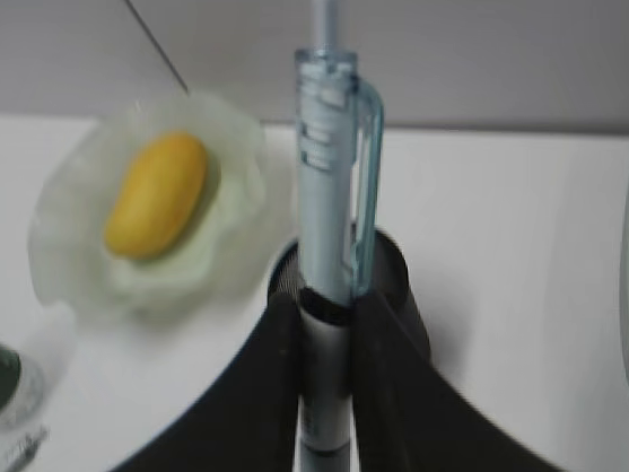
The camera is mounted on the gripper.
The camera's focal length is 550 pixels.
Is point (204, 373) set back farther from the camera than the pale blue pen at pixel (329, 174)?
Yep.
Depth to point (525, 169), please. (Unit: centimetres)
41.8
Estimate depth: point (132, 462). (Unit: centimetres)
6.7
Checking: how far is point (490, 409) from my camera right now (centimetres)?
34.3
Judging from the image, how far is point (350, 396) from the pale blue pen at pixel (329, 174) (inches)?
2.0
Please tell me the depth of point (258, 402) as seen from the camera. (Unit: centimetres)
7.9
